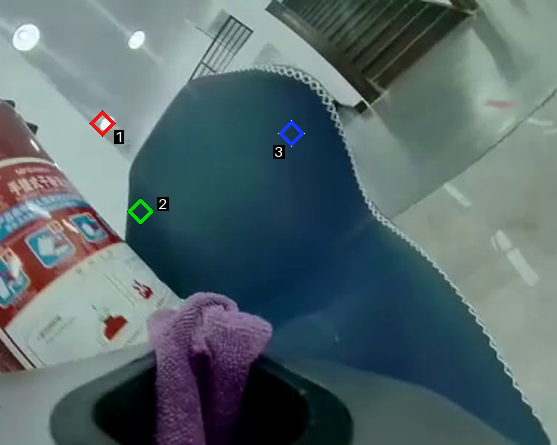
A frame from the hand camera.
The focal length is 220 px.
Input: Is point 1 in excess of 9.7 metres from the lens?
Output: No.
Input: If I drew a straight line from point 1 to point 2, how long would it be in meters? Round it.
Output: 6.40 metres.
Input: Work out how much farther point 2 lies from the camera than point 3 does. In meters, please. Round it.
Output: 0.07 metres.
